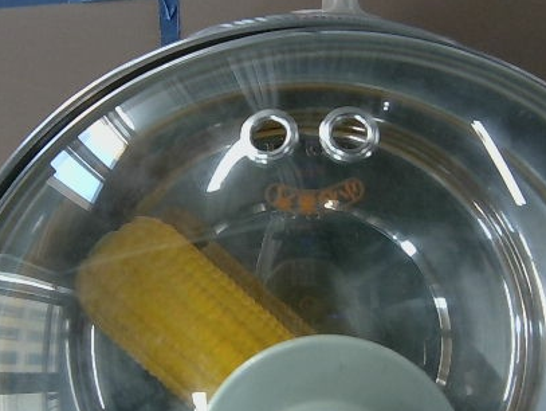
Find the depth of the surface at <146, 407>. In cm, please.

Roughly 25.2 cm from the viewpoint.

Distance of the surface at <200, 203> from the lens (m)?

Estimated at 0.249 m.

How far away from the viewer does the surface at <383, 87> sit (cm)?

21.0 cm, roughly.

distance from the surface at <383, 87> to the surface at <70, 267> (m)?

Around 0.127 m, point to point.

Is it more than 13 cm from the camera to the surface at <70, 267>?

yes

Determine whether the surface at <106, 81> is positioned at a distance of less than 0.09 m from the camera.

no

